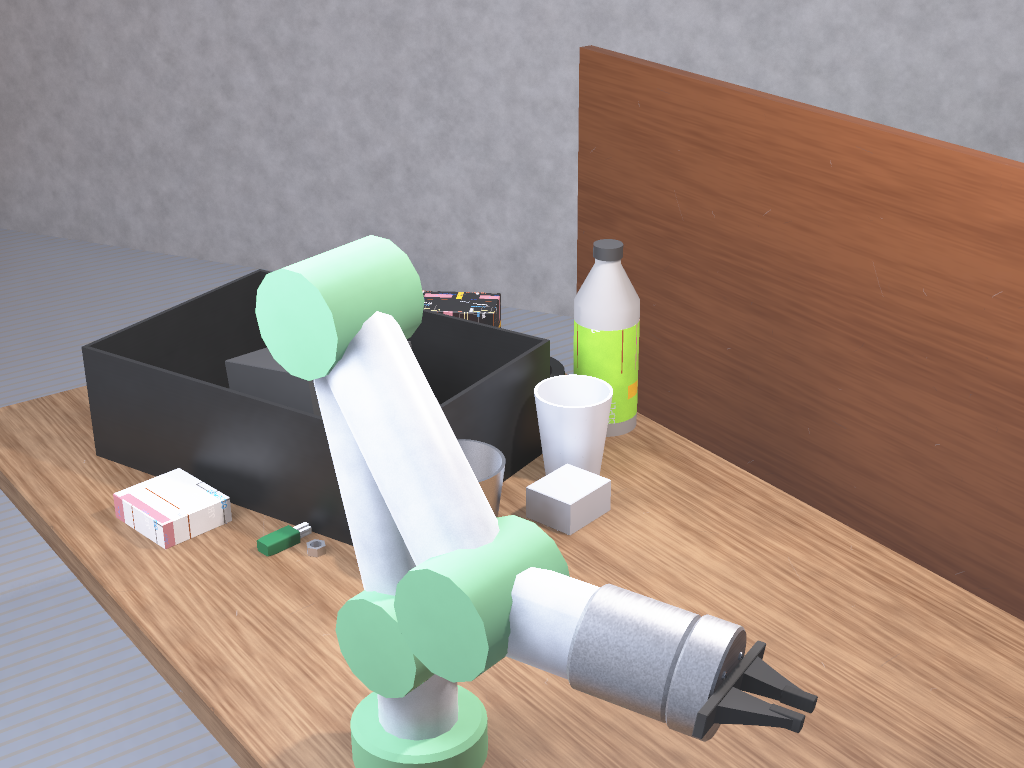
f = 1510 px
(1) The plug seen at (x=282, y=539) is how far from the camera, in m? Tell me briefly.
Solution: Approximately 1.36m.
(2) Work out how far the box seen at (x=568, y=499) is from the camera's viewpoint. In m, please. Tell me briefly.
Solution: Around 1.38m.
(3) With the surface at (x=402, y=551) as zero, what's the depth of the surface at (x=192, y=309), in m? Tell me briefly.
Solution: by 0.59m
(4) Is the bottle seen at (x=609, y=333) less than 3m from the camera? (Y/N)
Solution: Y
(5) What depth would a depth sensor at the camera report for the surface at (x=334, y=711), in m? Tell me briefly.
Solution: Looks like 1.15m.
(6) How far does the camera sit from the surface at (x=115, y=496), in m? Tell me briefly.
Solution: Roughly 1.41m.
